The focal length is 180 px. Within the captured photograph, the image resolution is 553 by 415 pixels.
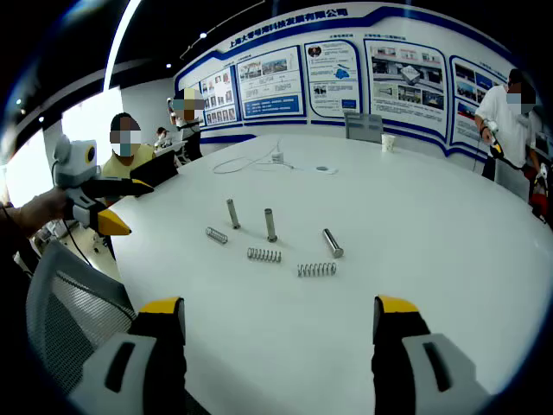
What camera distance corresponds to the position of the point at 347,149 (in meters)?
0.775

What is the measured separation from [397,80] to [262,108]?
197.1cm

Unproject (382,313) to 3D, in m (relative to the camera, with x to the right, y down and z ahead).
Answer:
(0.056, 0.054, 0.077)

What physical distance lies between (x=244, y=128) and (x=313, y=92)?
141.7cm

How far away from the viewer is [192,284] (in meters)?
0.229

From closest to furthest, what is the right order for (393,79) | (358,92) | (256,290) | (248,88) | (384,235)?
(256,290) < (384,235) < (393,79) < (358,92) < (248,88)

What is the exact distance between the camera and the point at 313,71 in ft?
5.672

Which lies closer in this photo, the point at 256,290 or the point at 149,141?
the point at 256,290

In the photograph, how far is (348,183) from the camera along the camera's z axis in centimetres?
45.7

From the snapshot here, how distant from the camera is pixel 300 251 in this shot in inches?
10.78

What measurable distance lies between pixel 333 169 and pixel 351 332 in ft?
1.624

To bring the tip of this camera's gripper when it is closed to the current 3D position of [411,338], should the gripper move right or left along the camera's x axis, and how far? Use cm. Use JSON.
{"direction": "right", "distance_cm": 5.6}

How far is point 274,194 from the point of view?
43.6cm

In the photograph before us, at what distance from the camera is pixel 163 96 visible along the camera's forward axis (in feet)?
10.432

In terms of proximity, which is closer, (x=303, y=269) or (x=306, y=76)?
(x=303, y=269)

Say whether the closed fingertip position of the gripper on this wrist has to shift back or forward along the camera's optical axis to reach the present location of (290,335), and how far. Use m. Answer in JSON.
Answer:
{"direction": "forward", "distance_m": 0.039}

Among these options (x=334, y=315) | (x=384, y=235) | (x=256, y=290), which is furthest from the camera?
(x=384, y=235)

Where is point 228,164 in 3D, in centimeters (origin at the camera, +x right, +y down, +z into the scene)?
(-21.0, -20.2, 70.5)

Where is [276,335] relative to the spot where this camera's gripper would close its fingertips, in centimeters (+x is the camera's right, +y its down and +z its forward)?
(-0.7, 6.9, 4.0)

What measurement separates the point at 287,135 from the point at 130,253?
1.178 m

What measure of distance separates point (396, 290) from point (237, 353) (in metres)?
0.208

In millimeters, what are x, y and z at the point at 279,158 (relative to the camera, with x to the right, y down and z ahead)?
(-1, -193, 613)

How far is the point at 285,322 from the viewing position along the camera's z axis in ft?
0.587

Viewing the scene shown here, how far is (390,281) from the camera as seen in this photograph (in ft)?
0.662

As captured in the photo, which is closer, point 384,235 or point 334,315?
point 334,315

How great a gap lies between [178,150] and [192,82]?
2309 millimetres

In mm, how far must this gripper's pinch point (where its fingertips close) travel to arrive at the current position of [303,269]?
116
